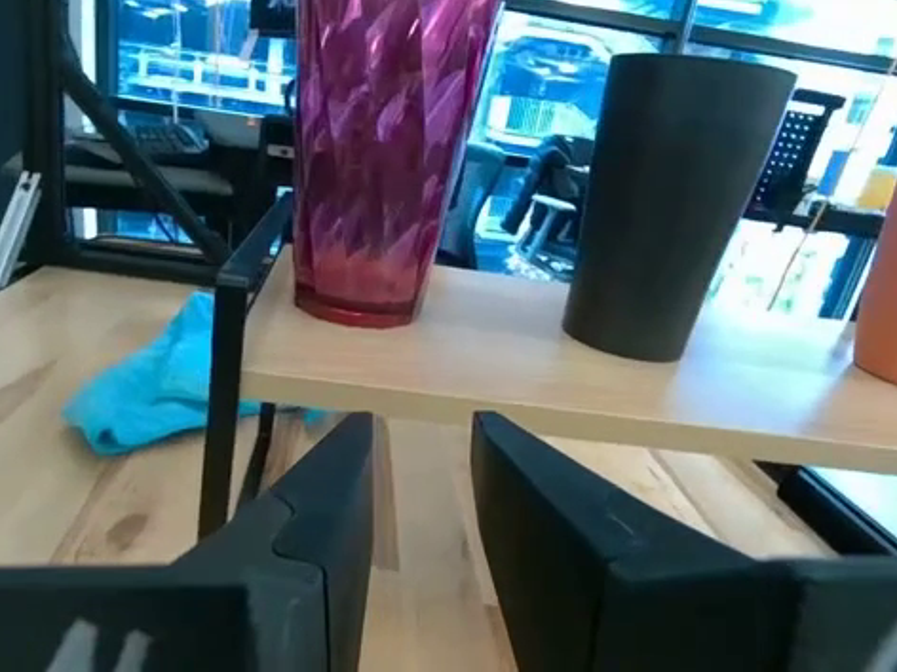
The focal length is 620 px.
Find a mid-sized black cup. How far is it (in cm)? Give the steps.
Pixel: (692, 109)
Edge pixels: (639, 358), (706, 57)
Size in pixels = √((706 − 639)² + (358 − 57)²) = 308 px
Physical size ≈ 13.0 cm
Distance from the camera = focal length × physical size / size in pixels = 620 × 13.0 / 308 = 26.2 cm
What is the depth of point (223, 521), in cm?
23.8
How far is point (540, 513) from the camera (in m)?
0.074
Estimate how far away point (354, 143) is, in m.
0.242
